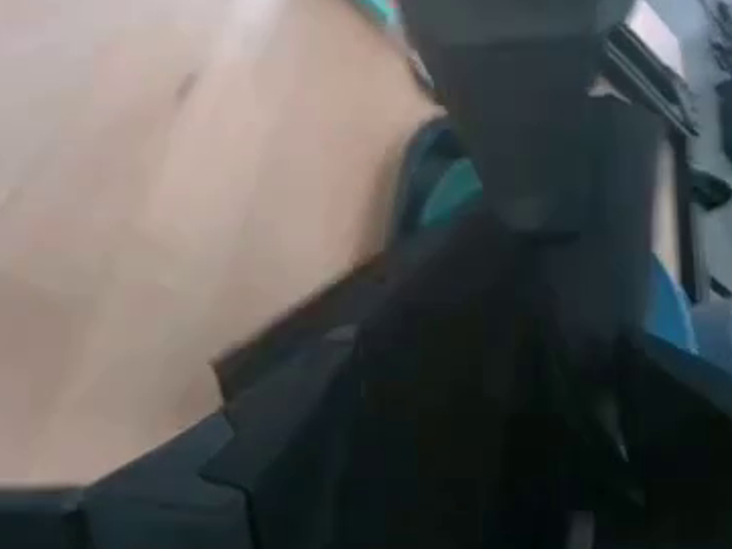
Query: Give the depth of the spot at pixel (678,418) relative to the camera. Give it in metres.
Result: That's 0.082 m.
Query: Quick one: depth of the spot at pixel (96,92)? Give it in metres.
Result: 0.298 m or so.
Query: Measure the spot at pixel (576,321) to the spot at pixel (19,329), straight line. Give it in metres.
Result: About 0.217 m, straight-line.
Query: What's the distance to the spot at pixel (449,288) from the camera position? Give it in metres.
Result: It's roughly 0.125 m from the lens.
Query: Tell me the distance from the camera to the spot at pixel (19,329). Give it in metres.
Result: About 0.254 m from the camera.
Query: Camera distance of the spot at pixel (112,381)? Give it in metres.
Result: Looks like 0.270 m.
